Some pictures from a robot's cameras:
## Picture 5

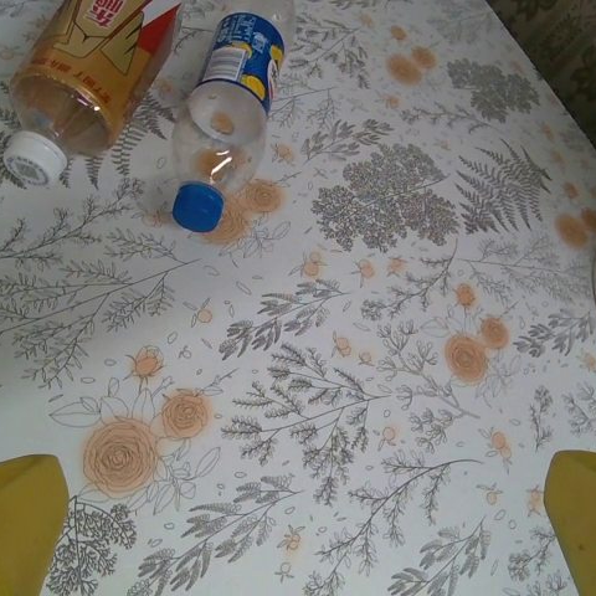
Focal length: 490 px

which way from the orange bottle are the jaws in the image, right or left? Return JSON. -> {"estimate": "right"}
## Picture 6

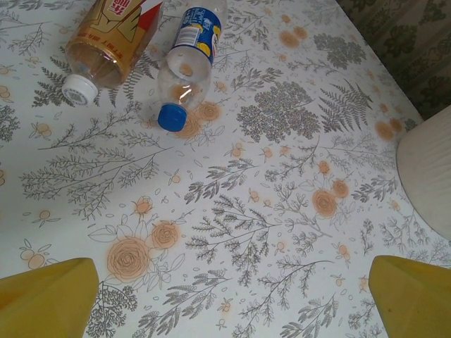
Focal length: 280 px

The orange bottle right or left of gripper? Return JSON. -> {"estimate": "left"}
